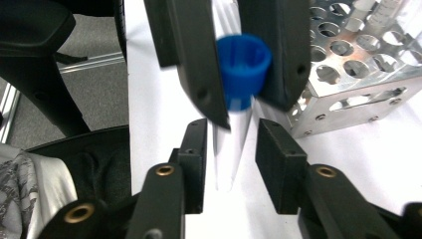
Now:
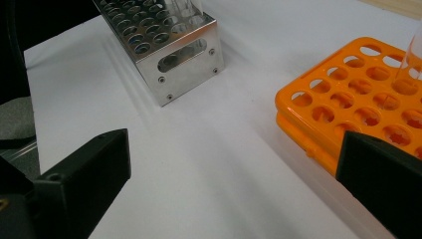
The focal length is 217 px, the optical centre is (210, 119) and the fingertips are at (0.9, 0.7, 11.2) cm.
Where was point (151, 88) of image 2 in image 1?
[303, 122]
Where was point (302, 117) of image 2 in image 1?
out of view
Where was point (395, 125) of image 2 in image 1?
out of view
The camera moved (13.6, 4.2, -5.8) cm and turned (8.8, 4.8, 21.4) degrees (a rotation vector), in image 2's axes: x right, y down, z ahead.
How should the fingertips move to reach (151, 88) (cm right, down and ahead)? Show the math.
Match in image 1: (303, 122)
Lens distortion: small
Corrected for the turn = (303, 122) rotated by (-8.8, -4.8, -21.4) degrees = (284, 124)
Shift in x = 284 - 151 = 133 px
Pixels from centre = 284 - 210 = 74 px
Depth = (focal length · move right - pixels from centre · move ahead) / shift = (217 · 13.6 - 74 · (-5.8)) / 133 = (2951.2 - (-429.2)) / 133 = 3380.4 / 133 = 25.4 cm
Right of the camera = (x - centre x) · depth / focal length = (151 - 210) · 25.4 / 217 = -6.9 cm
Down from the camera = (y - centre y) · depth / focal length = (88 - 119) · 25.4 / 217 = -3.6 cm
Offset = (right, down, depth) - fingertips = (-6.9, -3.6, 25.4) - (0.9, 0.7, 11.2) = (-7.8, -4.3, 14.2) cm
Between the fingers? no
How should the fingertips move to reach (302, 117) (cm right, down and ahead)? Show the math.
Match in image 1: out of view, so can't triangulate
Estimated depth ≈ 17.9 cm
Right of the camera = (x - centre x) · depth / focal length = (302 - 210) · 17.9 / 217 = 7.6 cm
Down from the camera = (y - centre y) · depth / focal length = (117 - 119) · 17.9 / 217 = -0.2 cm
Offset = (right, down, depth) - fingertips = (7.6, -0.2, 17.9) - (0.9, 0.7, 11.2) = (6.7, -0.9, 6.7) cm
Between the fingers? no
